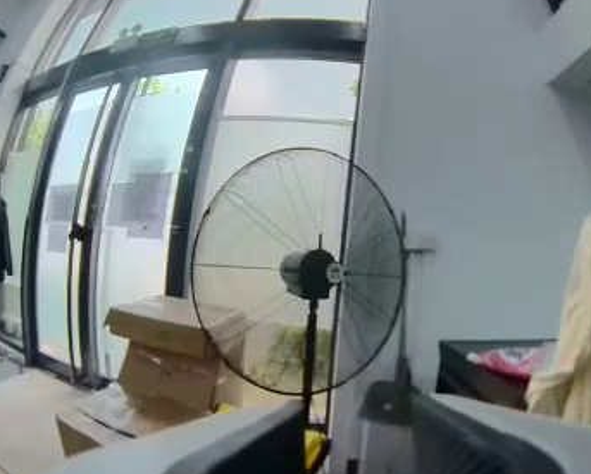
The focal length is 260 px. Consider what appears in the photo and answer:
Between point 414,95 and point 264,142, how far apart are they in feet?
2.959

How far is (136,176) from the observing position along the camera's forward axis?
66.63 inches

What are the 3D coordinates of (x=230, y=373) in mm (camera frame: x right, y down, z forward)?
(-309, 590, 1064)

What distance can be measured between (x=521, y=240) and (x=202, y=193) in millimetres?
1806

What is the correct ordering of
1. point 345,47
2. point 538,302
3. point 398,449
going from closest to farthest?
point 398,449 < point 538,302 < point 345,47

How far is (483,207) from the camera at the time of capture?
3.438ft

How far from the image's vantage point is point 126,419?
0.737 m

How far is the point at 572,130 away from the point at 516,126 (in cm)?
49.2

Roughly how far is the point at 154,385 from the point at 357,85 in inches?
77.78

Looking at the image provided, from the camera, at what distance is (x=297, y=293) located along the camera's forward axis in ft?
2.828

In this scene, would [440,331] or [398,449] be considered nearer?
[398,449]

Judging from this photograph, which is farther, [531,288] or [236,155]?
[236,155]

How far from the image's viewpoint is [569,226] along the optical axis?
95.1 centimetres

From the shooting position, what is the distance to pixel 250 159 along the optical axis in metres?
1.608

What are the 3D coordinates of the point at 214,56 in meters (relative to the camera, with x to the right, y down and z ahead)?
(-0.605, -1.265, 1.687)

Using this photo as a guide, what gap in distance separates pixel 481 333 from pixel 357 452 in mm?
859

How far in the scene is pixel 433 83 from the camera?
3.769 ft

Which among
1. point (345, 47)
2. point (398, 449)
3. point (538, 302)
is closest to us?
point (398, 449)

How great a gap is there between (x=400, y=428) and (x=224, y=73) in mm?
2225

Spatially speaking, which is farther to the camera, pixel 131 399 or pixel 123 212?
pixel 123 212

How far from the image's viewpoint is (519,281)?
0.977m

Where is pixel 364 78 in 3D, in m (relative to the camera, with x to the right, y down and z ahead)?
(0.315, -0.814, 1.203)

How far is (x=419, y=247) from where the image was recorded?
1.070 m
